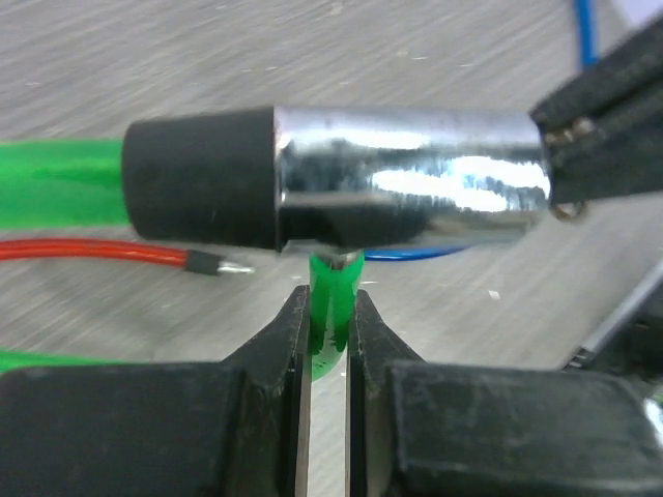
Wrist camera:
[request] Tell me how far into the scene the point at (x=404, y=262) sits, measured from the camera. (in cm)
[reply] Approximately 35.2 centimeters.
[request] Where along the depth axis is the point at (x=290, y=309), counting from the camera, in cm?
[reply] Maybe 11.8 centimeters.
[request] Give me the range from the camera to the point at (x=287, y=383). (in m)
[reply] Estimated at 0.068 meters.
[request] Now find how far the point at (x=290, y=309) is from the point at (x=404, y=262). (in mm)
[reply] roughly 246 millimeters
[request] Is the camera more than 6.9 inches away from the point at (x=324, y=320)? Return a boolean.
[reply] False
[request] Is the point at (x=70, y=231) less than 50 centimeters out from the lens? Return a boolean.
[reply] True
